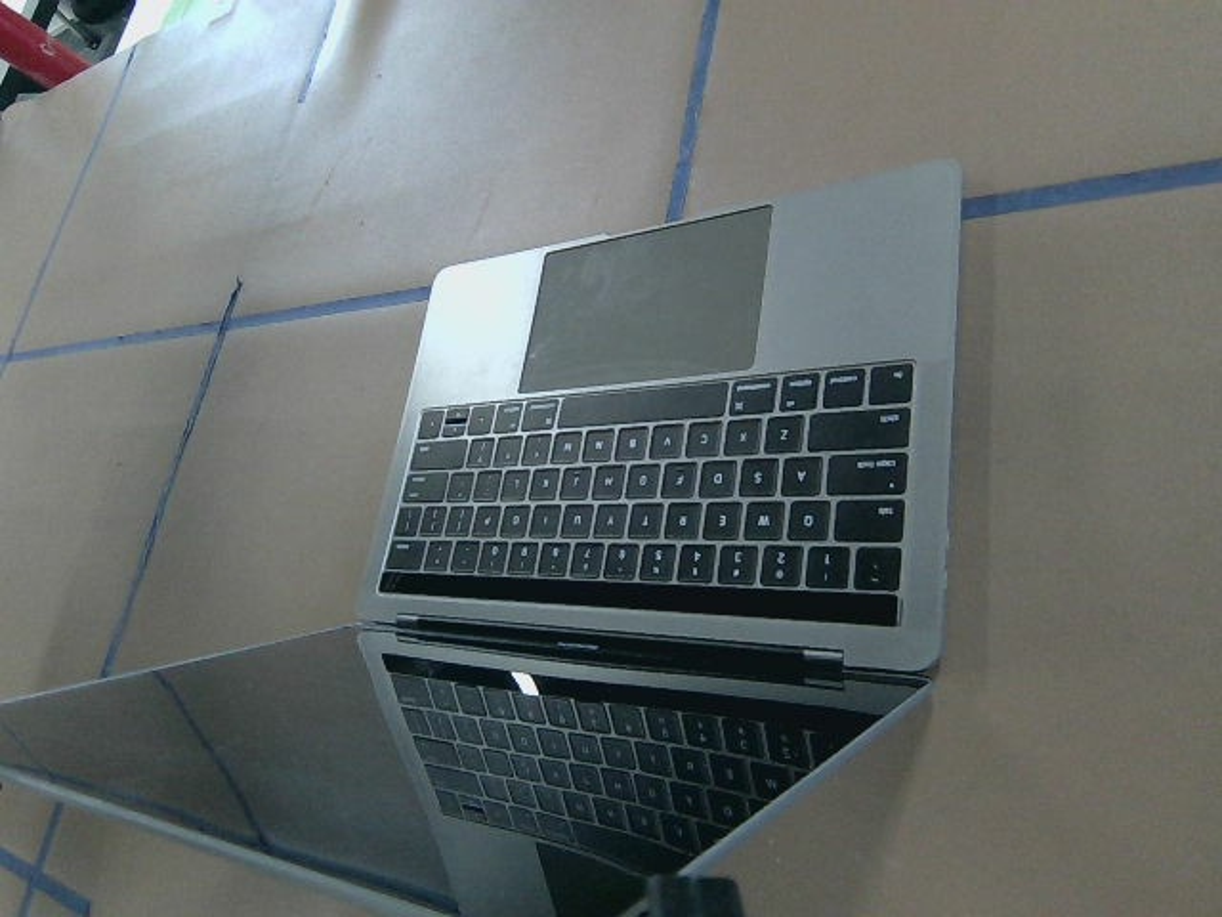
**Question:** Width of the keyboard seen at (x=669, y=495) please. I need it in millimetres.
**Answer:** 102

